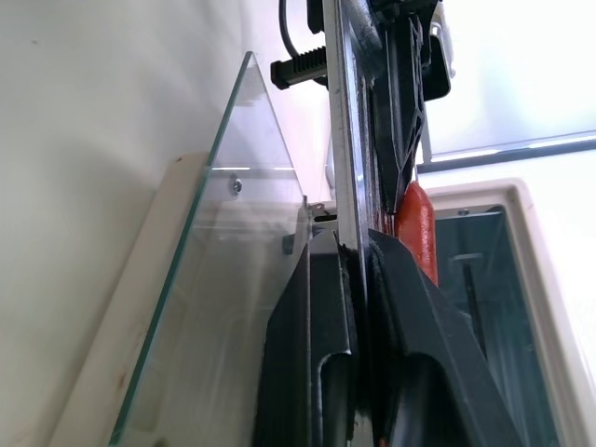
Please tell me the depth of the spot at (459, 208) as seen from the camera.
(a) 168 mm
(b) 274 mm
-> b
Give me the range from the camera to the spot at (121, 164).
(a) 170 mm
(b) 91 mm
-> a
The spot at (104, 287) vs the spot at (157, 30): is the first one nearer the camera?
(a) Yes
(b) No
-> a
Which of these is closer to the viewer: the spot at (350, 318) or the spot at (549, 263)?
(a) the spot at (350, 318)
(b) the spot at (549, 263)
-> a
